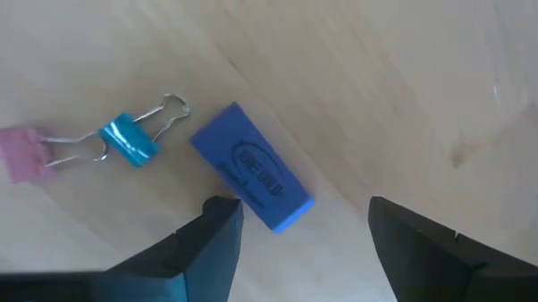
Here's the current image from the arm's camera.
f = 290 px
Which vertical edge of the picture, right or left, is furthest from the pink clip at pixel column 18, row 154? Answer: Right
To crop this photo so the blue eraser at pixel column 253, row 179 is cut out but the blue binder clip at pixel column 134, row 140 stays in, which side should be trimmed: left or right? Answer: Right
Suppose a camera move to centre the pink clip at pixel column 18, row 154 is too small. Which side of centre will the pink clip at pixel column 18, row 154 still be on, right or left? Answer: Left
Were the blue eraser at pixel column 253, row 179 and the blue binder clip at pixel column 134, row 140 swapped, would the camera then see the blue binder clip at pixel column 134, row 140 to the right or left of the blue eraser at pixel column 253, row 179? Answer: Right
